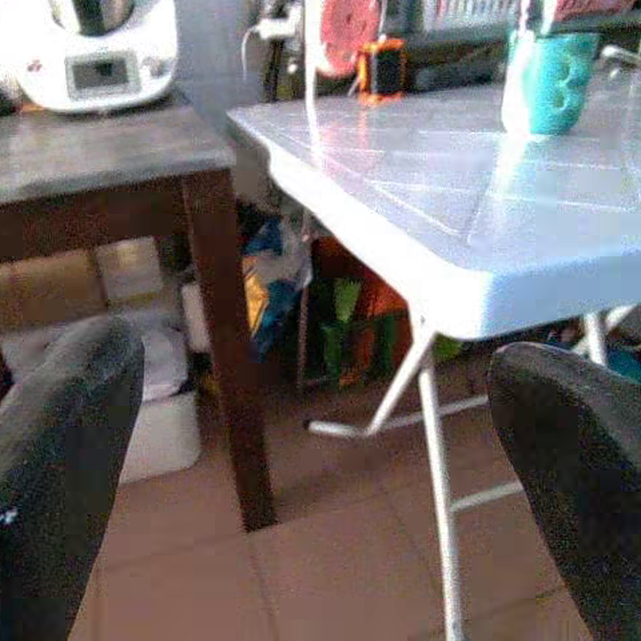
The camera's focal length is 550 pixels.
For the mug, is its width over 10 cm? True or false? False.
